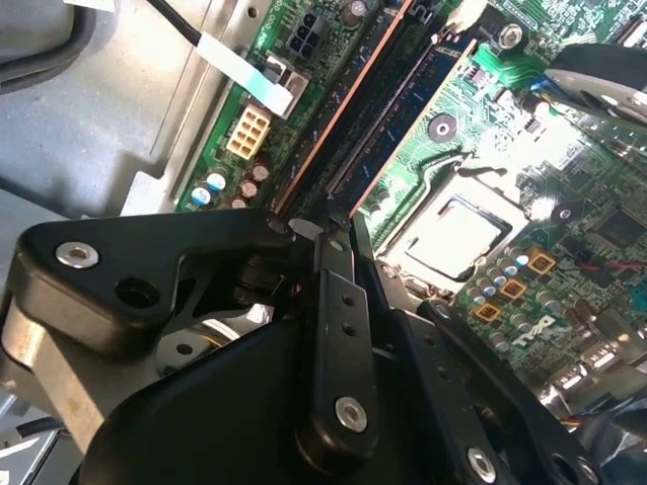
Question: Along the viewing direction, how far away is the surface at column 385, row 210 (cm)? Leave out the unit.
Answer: 18.3

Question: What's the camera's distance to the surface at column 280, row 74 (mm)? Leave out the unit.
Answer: 143

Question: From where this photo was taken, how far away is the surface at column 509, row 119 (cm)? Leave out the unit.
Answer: 16.2

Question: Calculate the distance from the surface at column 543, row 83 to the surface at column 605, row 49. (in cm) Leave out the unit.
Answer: 3.1

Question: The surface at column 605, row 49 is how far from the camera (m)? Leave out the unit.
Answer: 0.110

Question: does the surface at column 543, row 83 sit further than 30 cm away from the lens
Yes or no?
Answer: No

